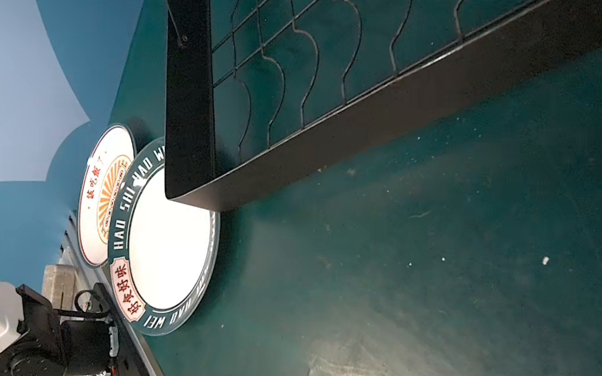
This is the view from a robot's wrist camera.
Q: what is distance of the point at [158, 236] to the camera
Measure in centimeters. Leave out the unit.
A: 41.9
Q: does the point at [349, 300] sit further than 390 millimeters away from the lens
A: Nope
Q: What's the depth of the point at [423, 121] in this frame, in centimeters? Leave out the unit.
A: 23.9
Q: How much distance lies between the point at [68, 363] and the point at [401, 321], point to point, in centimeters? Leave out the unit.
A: 38.2
